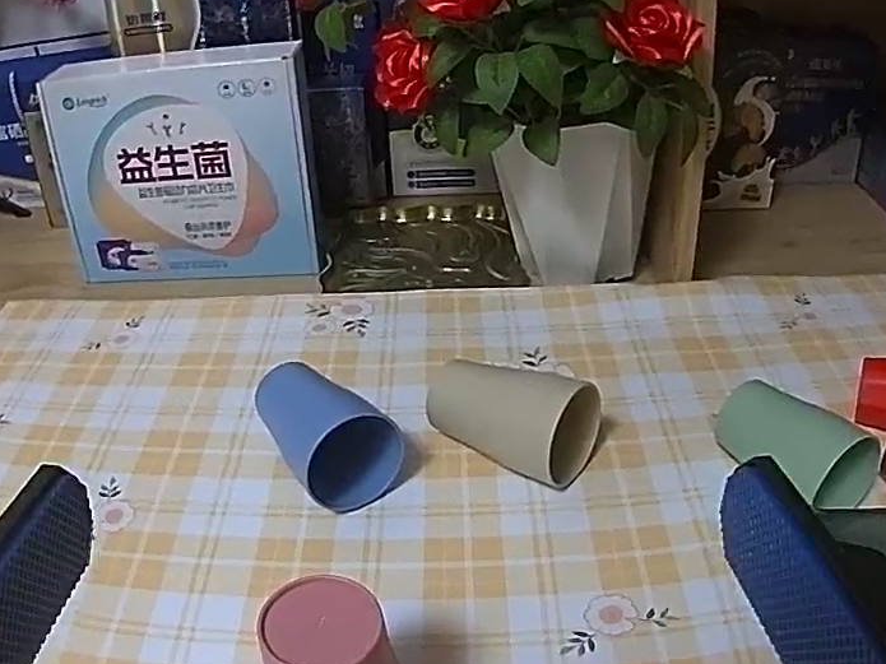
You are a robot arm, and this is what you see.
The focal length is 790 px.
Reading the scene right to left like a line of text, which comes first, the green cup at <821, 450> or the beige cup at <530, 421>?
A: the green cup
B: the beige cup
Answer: A
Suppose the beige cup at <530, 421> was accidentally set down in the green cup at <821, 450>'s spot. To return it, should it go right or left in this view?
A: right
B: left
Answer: B
